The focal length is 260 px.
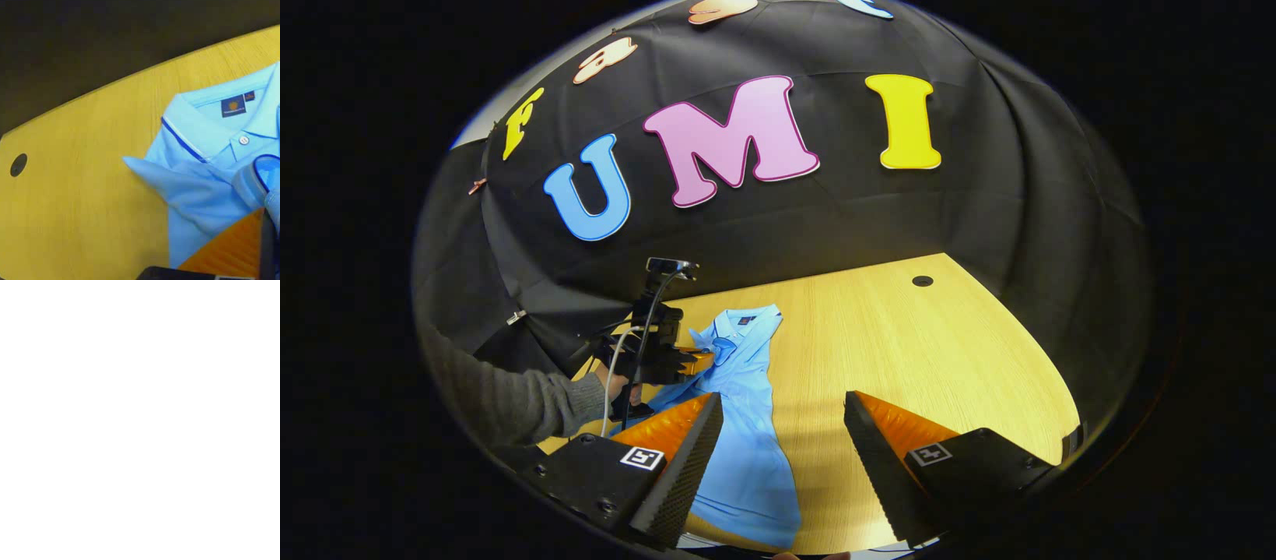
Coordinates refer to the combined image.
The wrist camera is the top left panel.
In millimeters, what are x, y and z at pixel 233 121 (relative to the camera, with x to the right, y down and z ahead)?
(103, -22, 263)

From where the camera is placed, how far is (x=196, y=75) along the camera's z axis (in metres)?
0.342

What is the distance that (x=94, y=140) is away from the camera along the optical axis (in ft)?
1.158

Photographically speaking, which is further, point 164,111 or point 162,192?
point 164,111

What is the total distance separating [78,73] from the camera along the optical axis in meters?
0.415

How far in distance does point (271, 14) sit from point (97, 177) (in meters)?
0.374

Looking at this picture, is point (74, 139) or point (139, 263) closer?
point (139, 263)

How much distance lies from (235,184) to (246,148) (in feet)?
0.192

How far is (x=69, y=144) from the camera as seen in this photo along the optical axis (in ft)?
1.249

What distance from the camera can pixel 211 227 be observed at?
0.186 meters

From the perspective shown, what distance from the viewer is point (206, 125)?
275 millimetres

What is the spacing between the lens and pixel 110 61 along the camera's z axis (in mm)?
401

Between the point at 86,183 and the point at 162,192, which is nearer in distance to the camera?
the point at 162,192

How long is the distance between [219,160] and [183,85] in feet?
0.491

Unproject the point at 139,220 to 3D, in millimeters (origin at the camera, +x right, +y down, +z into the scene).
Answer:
(-8, 84, 233)

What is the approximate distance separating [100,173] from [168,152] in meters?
0.091

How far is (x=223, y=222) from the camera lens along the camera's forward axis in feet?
0.606
